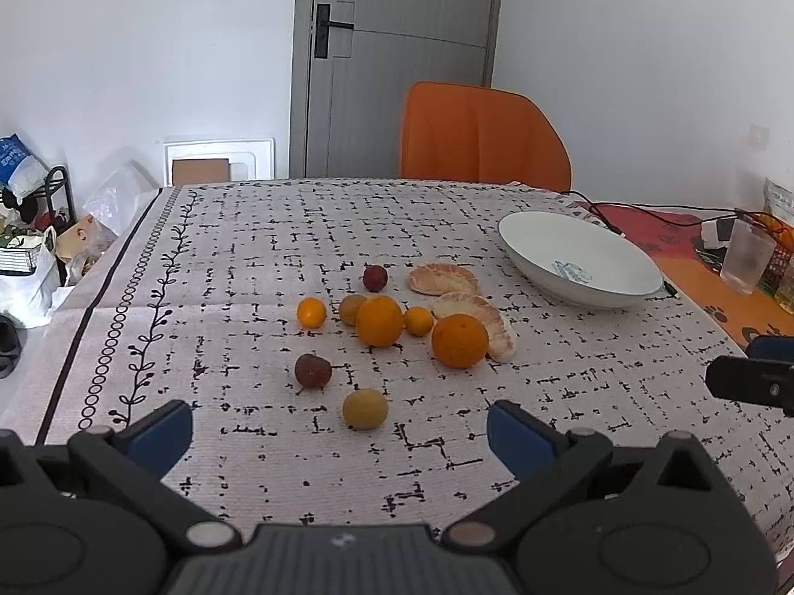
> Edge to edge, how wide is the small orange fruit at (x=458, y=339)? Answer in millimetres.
43 millimetres
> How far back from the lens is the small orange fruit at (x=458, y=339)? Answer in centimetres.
The depth is 31.9 centimetres.
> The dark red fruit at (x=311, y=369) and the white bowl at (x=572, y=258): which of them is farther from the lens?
The white bowl, I'd say.
